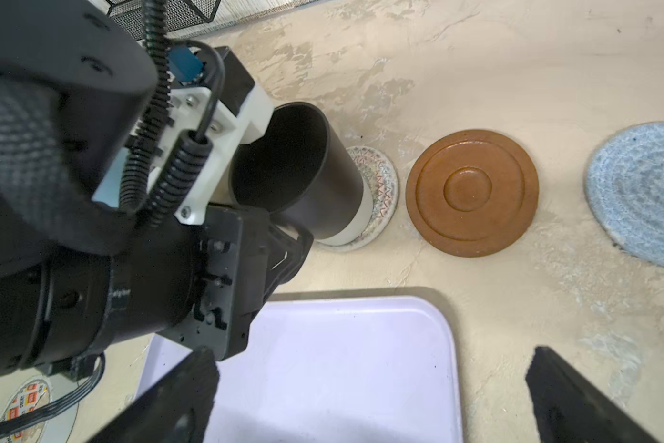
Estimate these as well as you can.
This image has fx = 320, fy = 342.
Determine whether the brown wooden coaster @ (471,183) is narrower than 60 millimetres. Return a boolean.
false
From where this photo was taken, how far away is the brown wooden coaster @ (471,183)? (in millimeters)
282
